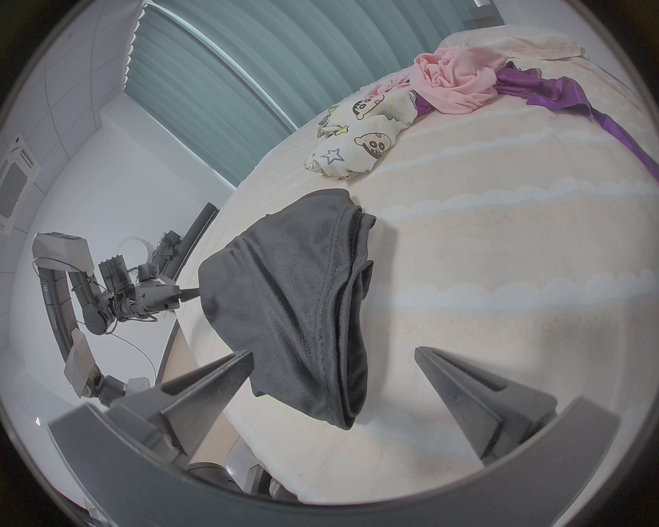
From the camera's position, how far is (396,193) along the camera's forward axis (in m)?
0.16

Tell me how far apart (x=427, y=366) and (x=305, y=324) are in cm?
7.3

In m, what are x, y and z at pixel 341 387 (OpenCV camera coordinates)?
(0.007, 0.067, 0.085)

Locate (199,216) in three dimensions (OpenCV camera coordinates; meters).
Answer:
(-1.822, -0.674, 2.120)

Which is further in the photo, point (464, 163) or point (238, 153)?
point (238, 153)

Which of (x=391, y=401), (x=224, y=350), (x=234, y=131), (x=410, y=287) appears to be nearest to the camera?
(x=391, y=401)

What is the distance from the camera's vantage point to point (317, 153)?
8.34 inches

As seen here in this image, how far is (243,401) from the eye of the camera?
142 mm

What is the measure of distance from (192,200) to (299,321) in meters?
2.91

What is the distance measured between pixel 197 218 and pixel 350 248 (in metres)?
2.78

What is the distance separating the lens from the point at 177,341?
2.00 meters

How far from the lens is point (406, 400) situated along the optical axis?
0.08 m

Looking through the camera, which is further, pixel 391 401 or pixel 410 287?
pixel 410 287

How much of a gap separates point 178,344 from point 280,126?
119.48 inches

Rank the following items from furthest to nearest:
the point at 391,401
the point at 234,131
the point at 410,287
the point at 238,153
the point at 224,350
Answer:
1. the point at 238,153
2. the point at 234,131
3. the point at 224,350
4. the point at 410,287
5. the point at 391,401

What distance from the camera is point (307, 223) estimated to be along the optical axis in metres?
0.14

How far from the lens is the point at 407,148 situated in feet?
0.63

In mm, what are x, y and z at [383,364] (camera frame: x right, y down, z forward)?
(33, 60, 95)

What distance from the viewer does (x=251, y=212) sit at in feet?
1.58

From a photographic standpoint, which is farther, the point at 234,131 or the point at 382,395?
the point at 234,131

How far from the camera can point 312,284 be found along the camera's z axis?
11.7cm

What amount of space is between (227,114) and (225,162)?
77.2 centimetres

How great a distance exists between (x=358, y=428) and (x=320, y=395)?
0.03 metres
